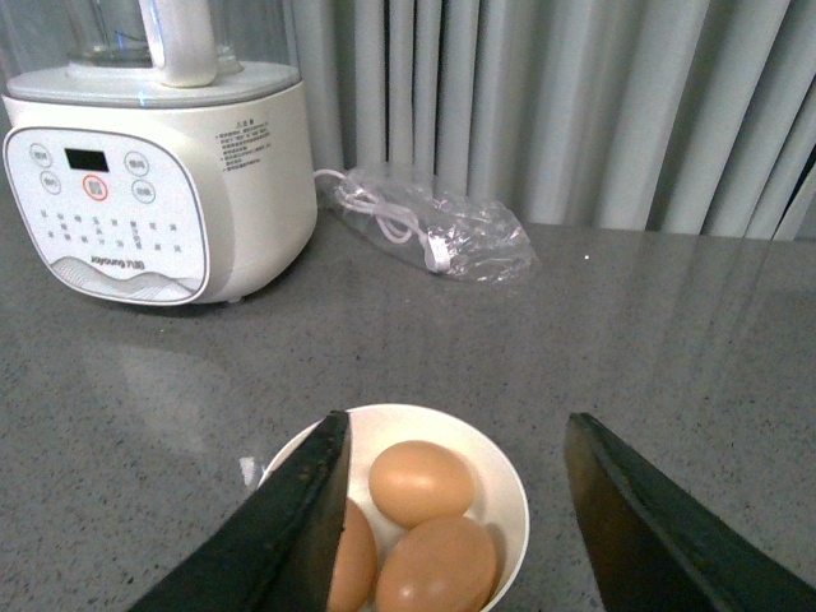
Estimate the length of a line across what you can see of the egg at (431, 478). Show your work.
Physical span ~ 4.8 cm
Edges: (371, 493), (468, 469)
Span in the image = sqrt((468 - 371)**2 + (493 - 469)**2) = 100 px
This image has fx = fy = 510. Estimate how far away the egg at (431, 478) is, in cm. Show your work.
Depth = focal length * physical span / span in the image = 510 * 4.8 / 100 = 24.5 cm
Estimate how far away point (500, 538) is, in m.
0.225
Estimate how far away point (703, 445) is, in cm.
31.6
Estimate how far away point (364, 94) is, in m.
0.555
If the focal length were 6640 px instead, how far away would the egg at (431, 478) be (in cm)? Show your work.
Depth = focal length * physical span / span in the image = 6640 * 4.8 / 100 = 318.7 cm
